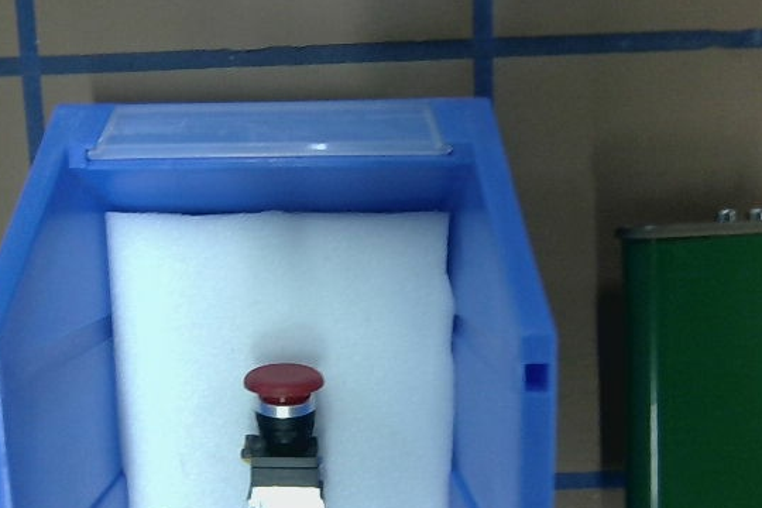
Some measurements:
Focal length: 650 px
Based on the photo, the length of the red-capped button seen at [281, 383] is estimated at 3.6 cm.
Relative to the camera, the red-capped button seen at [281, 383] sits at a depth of 29.9 cm.
